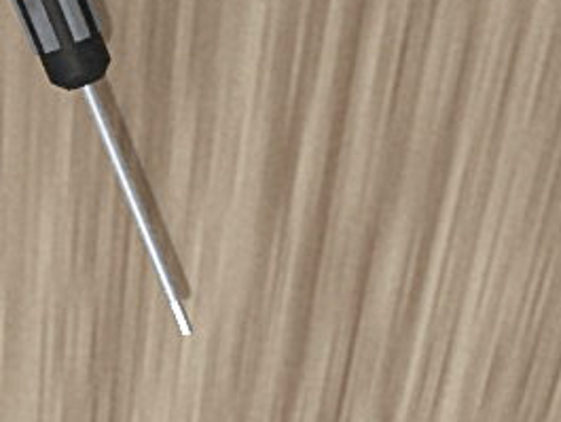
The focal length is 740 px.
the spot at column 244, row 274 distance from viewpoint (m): 0.198
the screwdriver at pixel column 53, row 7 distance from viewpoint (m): 0.154
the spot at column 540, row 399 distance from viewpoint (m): 0.221
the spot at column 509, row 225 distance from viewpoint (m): 0.201
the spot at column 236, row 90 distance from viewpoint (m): 0.180
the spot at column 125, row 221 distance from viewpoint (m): 0.189
